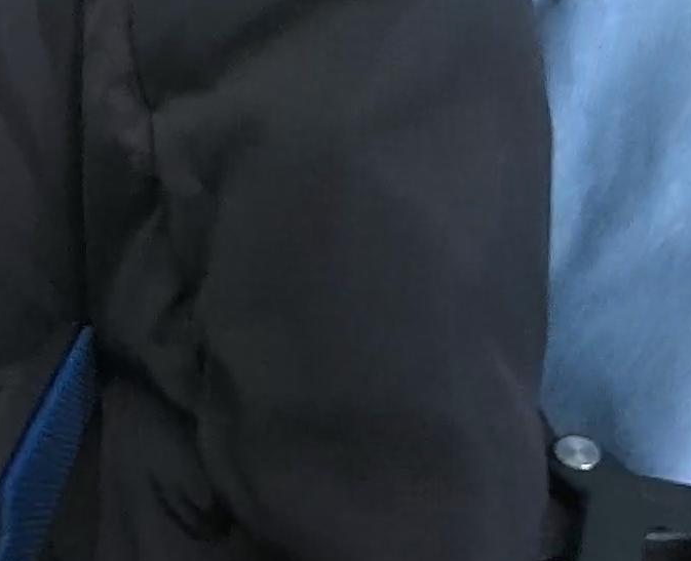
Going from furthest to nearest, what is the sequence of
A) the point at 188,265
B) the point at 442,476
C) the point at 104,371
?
1. the point at 104,371
2. the point at 188,265
3. the point at 442,476

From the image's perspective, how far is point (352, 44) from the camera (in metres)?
0.078

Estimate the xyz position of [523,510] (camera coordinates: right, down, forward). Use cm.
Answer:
(2.2, 2.8, 7.1)

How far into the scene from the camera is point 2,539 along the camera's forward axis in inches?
2.59

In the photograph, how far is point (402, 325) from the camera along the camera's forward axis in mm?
75

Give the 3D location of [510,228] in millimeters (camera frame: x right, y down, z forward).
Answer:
(22, -6, 81)

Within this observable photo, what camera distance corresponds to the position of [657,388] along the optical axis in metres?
0.099

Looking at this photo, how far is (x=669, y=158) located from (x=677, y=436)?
4.7 centimetres

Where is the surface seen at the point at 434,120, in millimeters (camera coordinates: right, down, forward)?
(12, -20, 78)

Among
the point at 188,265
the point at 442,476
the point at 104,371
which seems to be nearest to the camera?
the point at 442,476

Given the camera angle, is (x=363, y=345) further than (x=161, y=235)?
No

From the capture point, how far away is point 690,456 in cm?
9.5

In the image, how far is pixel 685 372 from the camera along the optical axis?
0.317 feet

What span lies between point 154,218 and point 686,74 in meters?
0.096

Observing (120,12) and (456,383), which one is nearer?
(456,383)

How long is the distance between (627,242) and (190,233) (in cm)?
7.3

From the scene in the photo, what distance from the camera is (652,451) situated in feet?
0.323

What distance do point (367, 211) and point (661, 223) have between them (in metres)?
0.057

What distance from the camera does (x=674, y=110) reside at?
0.322 ft

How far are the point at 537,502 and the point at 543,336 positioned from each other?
2.3cm

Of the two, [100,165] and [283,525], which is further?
[100,165]

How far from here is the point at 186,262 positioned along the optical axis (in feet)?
0.304
